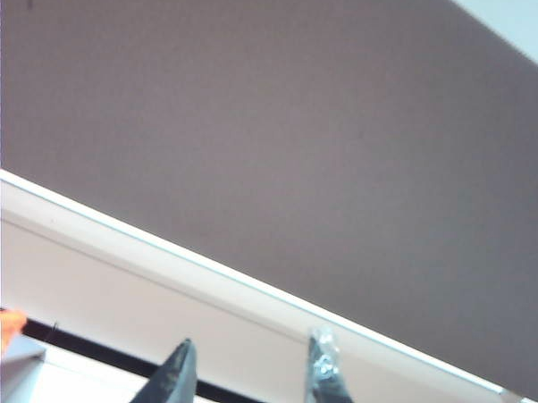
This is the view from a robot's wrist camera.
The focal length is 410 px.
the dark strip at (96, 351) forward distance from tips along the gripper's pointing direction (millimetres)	147
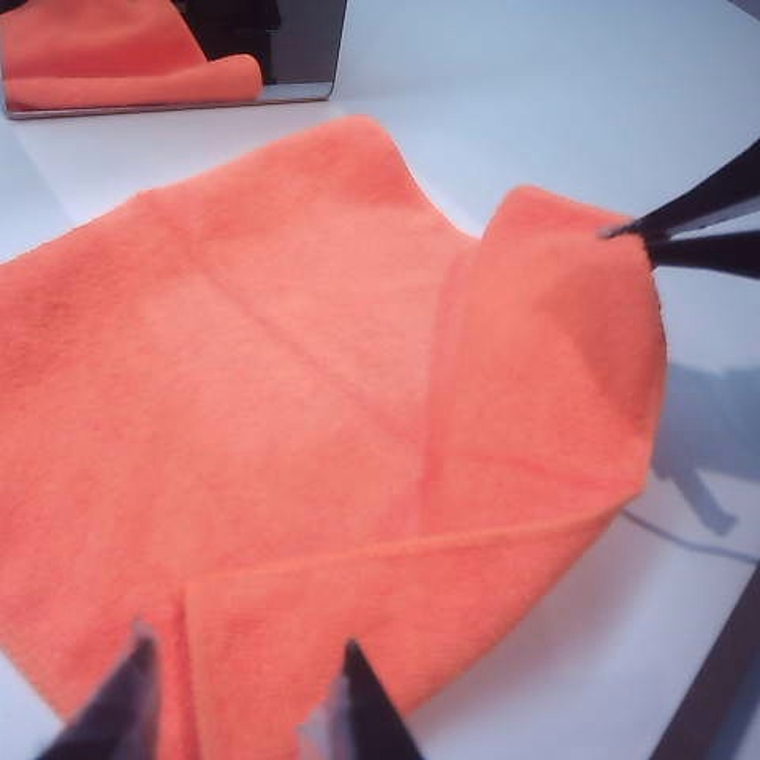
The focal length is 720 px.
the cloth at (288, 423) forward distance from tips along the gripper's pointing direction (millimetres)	171
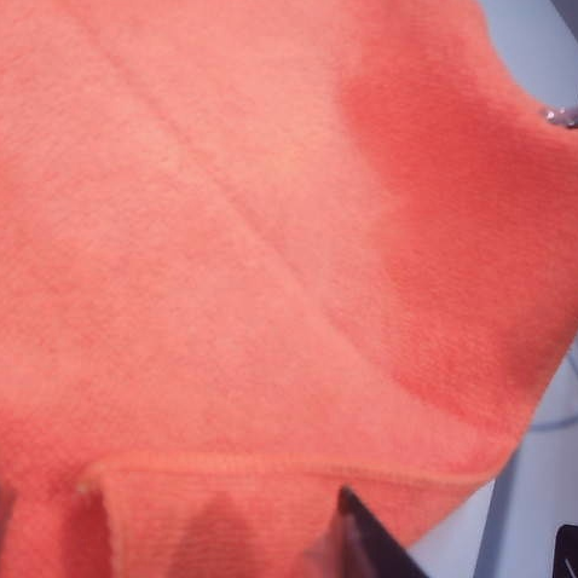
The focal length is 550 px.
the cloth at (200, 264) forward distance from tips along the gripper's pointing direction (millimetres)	83
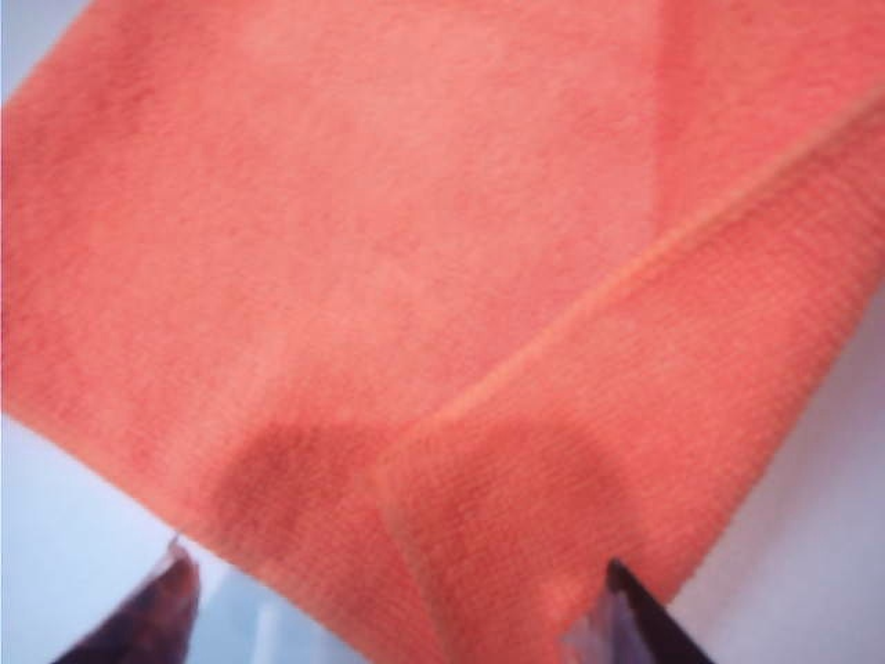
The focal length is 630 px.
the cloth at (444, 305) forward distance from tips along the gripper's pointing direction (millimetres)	72
